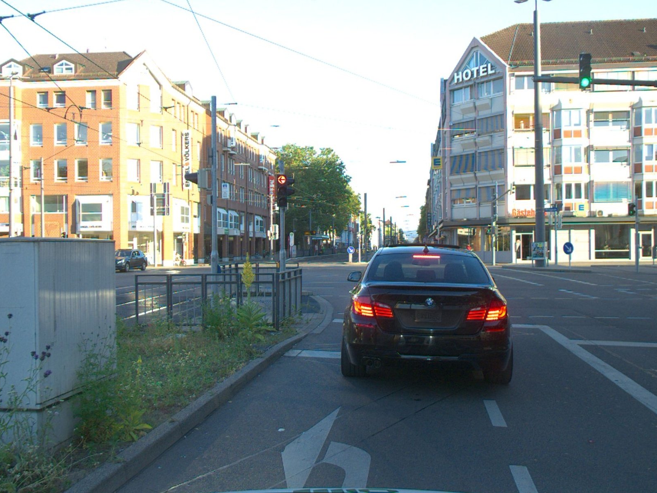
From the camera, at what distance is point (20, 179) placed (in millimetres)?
62054

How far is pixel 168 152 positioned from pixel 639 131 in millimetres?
43402

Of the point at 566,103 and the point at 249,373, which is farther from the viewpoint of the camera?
the point at 566,103

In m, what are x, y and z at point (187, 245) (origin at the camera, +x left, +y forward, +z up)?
(15.01, 69.96, 0.08)

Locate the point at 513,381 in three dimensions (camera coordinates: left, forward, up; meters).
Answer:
(-1.91, 6.93, -1.34)

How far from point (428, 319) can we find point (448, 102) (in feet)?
196

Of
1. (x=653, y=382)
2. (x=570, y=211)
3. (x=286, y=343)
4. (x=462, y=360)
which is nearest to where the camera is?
(x=462, y=360)

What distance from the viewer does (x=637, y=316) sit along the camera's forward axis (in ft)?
48.6

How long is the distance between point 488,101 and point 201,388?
57.2 metres

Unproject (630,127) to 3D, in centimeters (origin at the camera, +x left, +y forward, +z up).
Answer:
(-2628, 5844, 987)

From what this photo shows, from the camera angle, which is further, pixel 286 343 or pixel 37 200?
pixel 37 200

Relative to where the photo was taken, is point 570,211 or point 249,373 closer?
point 249,373

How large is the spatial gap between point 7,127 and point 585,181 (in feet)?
174

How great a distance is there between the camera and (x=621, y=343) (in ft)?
35.0

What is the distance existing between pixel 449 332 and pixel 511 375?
1142mm

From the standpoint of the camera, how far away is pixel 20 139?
62361 millimetres

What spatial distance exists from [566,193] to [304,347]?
177ft

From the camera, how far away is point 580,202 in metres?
58.1

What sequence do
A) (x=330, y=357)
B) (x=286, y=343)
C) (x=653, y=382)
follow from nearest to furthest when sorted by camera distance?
1. (x=653, y=382)
2. (x=330, y=357)
3. (x=286, y=343)

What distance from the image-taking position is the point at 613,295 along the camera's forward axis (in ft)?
68.2

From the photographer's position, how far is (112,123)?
2440 inches

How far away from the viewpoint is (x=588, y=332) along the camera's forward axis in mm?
11940

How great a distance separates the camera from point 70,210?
62.1 meters
